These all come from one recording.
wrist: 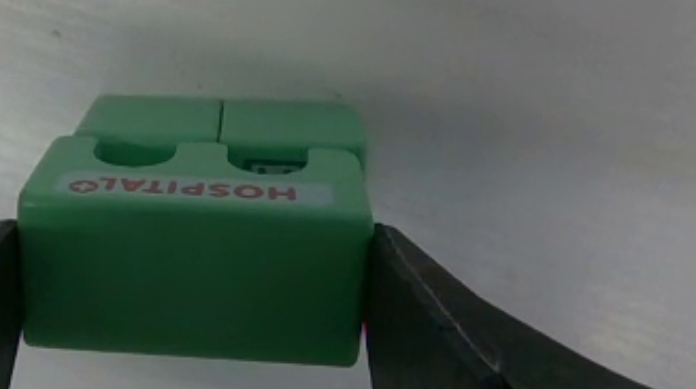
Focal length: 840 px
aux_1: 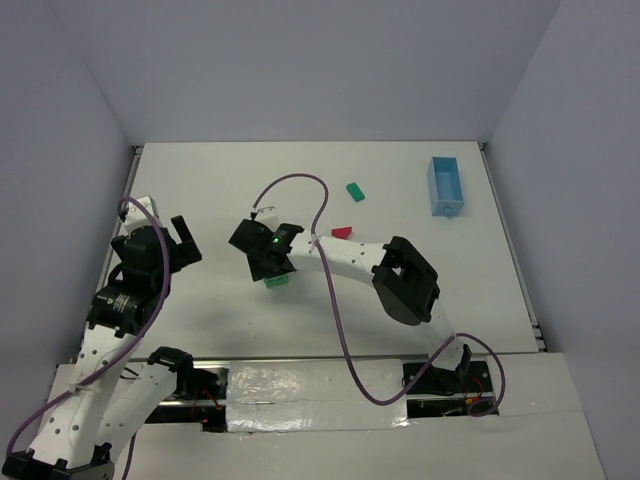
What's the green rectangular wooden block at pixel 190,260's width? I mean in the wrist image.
59mm.
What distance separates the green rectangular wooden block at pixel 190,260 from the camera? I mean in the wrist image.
140mm.
